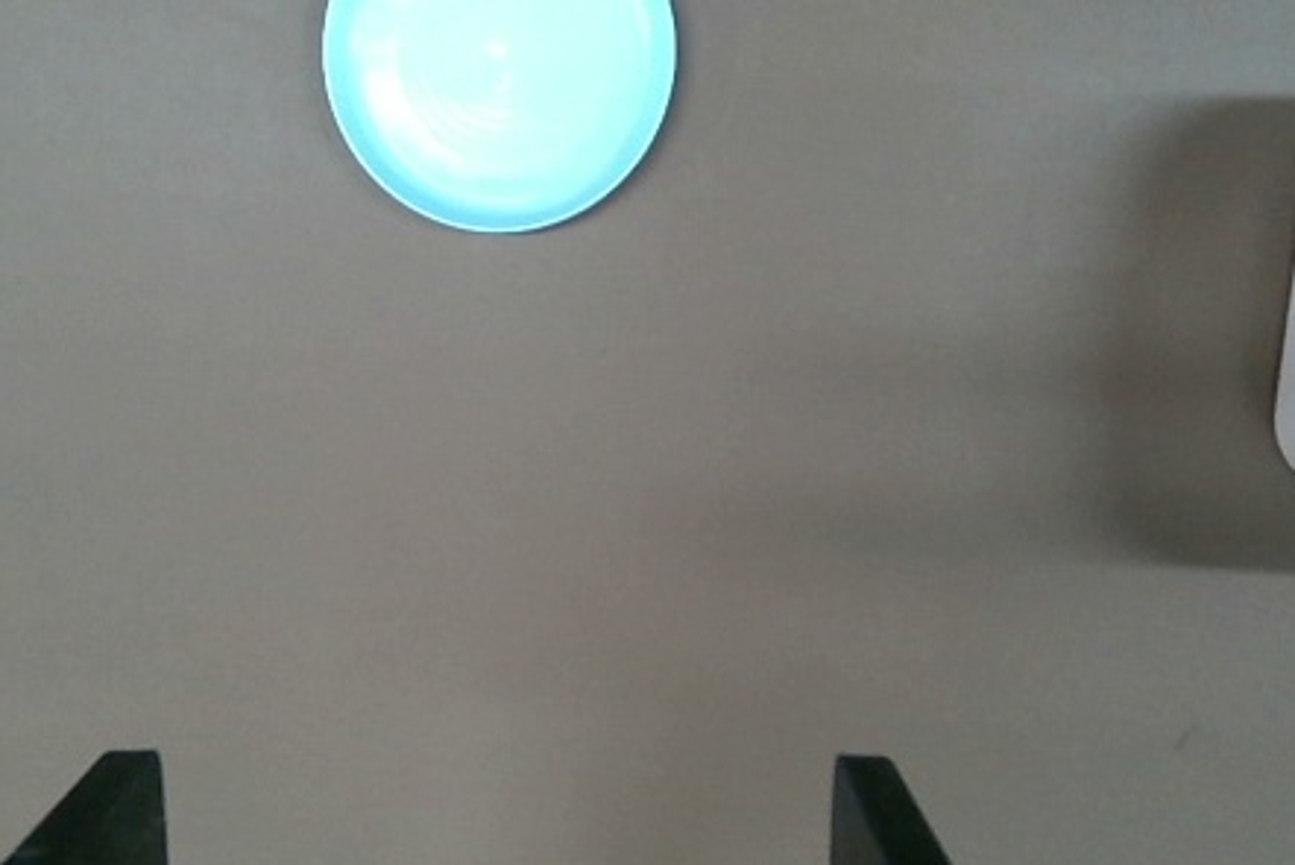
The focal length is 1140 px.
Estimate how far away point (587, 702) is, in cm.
66.6
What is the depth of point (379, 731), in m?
0.676
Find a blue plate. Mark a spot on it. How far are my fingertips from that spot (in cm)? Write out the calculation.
Where the fingertips would meet: pixel (497, 817), depth ≈ 16.4 cm
Blue plate: pixel (496, 16), depth ≈ 60.0 cm
Forward = object depth − fingertip depth = 60.0 − 16.4 = 43.6 cm
Right of the fingertips ≈ -2.8 cm
Down from the fingertips ≈ -25.9 cm
Straight-line distance = √(forward² + right² + down²) = √(43.6² + (-2.8)² + (-25.9)²) = 50.8 cm
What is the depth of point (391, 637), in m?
0.666
